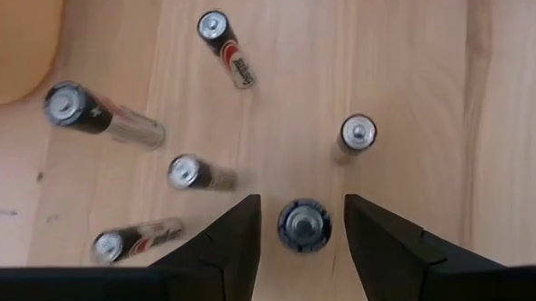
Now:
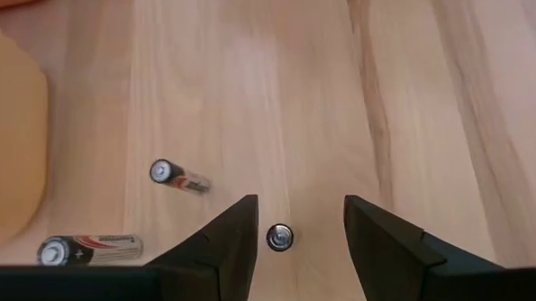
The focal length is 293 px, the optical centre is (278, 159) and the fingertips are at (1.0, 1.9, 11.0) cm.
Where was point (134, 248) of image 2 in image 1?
[156, 134]
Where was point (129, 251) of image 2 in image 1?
[151, 135]
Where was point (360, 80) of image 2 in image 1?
out of view
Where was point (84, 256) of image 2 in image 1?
[100, 116]
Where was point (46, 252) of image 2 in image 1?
[56, 99]
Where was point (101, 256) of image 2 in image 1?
[120, 126]
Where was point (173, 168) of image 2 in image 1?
[228, 26]
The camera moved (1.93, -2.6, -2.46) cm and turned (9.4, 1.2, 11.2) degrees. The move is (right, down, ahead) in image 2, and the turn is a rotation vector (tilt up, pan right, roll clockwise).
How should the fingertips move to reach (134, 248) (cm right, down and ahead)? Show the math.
Match in image 1: (156, 134)
Lens distortion: small
Corrected for the turn = (156, 134) rotated by (-9.4, -1.2, -11.2) degrees = (150, 207)
Disparity in y = 207 - 248 = -41 px
Pixels from centre = 207 - 159 = 48 px
Depth = (focal length · move down - pixels from centre · move ahead) / disparity = (293 · (-2.6) - 48 · (-2.46)) / (-41) = (-761.8 - (-118.08)) / (-41) = -643.72 / (-41) = 15.7 cm
Right of the camera = (x - centre x) · depth / focal length = (134 - 278) · 15.7 / 293 = -7.7 cm
Down from the camera = (y - centre y) · depth / focal length = (248 - 159) · 15.7 / 293 = 4.8 cm
From the fingertips = (right, down, depth) - fingertips = (-7.7, 4.8, 15.7) - (1.0, 1.9, 11.0) = (-8.7, 2.9, 4.7) cm
Would the fingertips close on that exact spot? no
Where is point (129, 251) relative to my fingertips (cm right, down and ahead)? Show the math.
Match in image 1: (151, 135)
Lens distortion: small
Corrected for the turn = (151, 135) rotated by (-9.4, -1.2, -11.2) degrees = (145, 209)
Disparity in y = 209 - 251 = -42 px
Pixels from centre = 209 - 159 = 50 px
Depth = (focal length · move down - pixels from centre · move ahead) / disparity = (293 · (-2.6) - 50 · (-2.46)) / (-42) = (-761.8 - (-123)) / (-42) = -638.8 / (-42) = 15.2 cm
Right of the camera = (x - centre x) · depth / focal length = (129 - 278) · 15.2 / 293 = -7.7 cm
Down from the camera = (y - centre y) · depth / focal length = (251 - 159) · 15.2 / 293 = 4.8 cm
From the fingertips = (right, down, depth) - fingertips = (-7.7, 4.8, 15.2) - (1.0, 1.9, 11.0) = (-8.7, 2.9, 4.2) cm
Would the fingertips close on that exact spot? no
